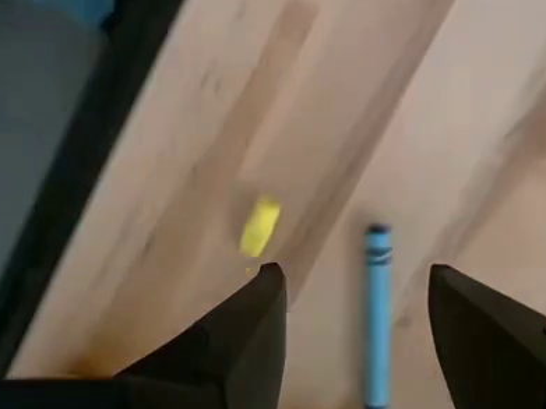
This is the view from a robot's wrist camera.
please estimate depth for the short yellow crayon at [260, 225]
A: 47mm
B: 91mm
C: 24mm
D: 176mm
D
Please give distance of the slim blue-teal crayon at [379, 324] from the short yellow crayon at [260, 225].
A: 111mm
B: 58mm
B
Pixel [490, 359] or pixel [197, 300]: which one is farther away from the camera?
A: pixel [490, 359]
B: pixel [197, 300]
B
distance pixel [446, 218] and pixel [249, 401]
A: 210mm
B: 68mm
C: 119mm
C
